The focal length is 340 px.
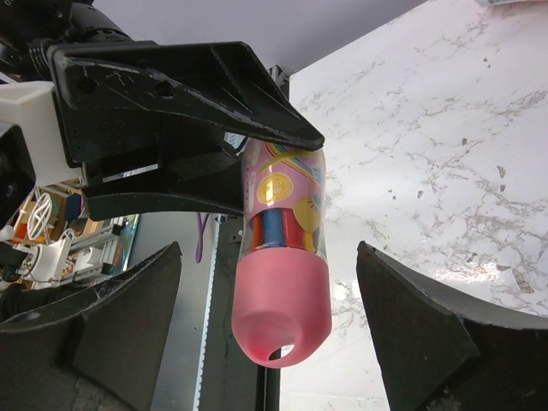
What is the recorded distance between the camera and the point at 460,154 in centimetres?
42.1

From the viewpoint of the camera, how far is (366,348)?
0.402m

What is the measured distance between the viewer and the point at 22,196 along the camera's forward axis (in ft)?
0.573

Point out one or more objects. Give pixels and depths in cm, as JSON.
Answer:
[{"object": "pink cap", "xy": [281, 295], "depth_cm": 12.8}]

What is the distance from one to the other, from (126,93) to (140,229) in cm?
75.5

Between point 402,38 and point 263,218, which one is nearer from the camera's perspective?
point 263,218

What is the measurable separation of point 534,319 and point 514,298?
331 mm

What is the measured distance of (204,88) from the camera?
17.6 centimetres

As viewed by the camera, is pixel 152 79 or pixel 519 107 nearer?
pixel 152 79

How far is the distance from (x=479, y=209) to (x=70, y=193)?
3802mm

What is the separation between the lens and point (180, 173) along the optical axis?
0.218m

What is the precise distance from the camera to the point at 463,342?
0.215ft

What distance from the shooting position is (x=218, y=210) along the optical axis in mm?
206

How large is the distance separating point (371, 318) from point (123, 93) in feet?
0.474

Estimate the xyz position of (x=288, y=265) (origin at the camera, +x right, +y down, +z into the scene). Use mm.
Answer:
(7, 24, 135)

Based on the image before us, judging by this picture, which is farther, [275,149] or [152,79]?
[275,149]

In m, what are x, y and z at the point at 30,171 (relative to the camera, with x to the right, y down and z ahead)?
(-0.131, -0.019, 0.179)

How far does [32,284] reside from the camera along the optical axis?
3.361 ft
